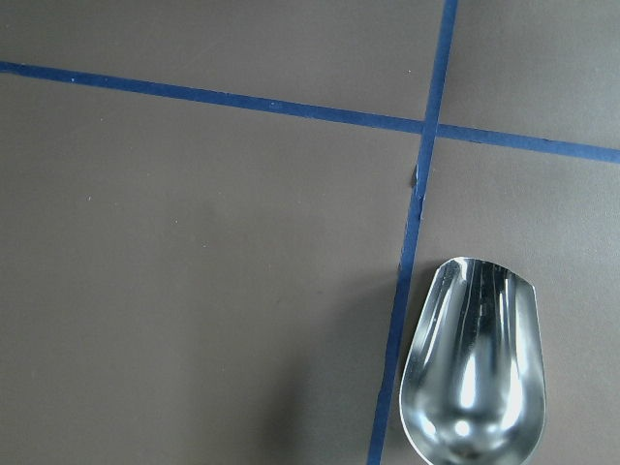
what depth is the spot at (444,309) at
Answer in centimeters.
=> around 33.1 centimeters
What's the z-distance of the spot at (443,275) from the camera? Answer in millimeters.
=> around 336 millimeters
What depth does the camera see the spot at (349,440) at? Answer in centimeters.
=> around 35.1 centimeters
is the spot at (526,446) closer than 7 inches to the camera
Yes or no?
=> no
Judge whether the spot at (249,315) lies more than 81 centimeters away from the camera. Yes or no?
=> no
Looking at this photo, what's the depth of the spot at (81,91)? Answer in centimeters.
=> around 36.5 centimeters
